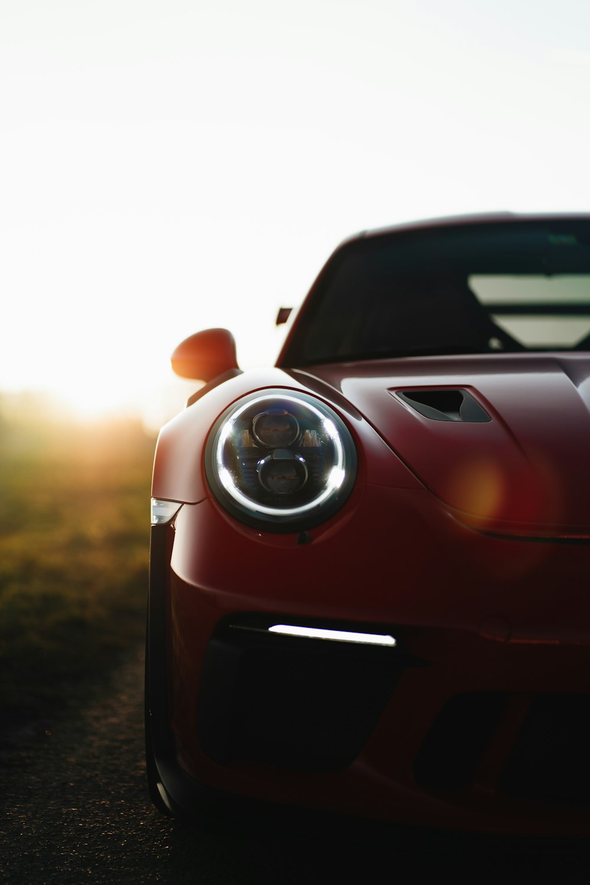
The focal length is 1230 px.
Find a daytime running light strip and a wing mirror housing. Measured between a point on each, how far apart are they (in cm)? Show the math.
Daytime running light strip: at (333, 635), depth ≈ 190.6 cm
Wing mirror housing: at (205, 355), depth ≈ 271.0 cm
Gap in the image plane ≈ 55.2 cm
Depth gap = 271.0 − 190.6 = 80.4 cm
Straight-line distance = √(gap in the image plane² + depth gap²) = √(55.2² + 80.4²) = 97.5 cm
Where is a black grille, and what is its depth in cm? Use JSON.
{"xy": [291, 699], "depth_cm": 194.9}
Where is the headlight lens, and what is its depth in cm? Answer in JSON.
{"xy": [281, 461], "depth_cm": 206.4}
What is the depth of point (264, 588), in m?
1.93
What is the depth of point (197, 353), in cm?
271.0
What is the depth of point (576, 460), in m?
2.02
